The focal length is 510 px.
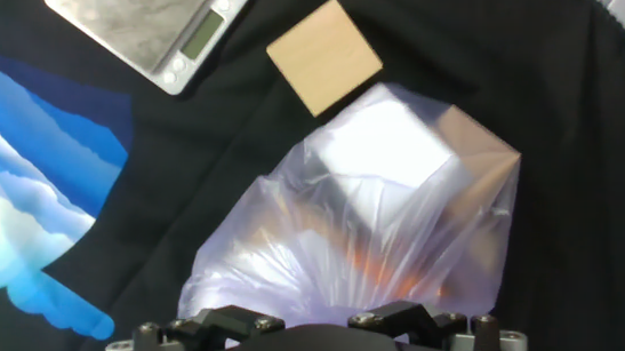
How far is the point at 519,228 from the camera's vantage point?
1.395 feet

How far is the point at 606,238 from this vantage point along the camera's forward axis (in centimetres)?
42.7

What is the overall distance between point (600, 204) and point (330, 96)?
0.810ft

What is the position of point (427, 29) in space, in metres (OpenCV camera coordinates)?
(0.093, -0.118, 0.411)

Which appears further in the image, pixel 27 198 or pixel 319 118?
pixel 27 198

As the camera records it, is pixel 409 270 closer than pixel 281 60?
Yes

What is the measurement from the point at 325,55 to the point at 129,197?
7.80 inches

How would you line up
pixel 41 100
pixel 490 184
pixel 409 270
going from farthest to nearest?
pixel 41 100, pixel 490 184, pixel 409 270

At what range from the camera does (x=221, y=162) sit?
1.383ft

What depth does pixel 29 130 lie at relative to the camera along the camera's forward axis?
41.9 cm

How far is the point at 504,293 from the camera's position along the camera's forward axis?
0.43 m

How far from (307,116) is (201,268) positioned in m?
0.16

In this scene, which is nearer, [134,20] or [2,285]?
[134,20]

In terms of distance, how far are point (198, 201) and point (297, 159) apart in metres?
0.11

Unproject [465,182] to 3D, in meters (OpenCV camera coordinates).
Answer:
(0.096, 0.004, 0.321)

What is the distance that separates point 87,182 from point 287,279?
22.3 centimetres

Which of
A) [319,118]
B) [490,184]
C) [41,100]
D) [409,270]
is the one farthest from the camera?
[41,100]

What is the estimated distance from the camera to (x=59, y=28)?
0.41m

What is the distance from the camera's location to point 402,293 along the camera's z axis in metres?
0.29

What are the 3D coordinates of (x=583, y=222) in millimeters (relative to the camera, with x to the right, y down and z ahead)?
(225, 39, 426)

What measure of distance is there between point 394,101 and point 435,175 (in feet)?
0.23

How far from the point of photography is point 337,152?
1.134ft

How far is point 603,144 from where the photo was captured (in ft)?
1.38
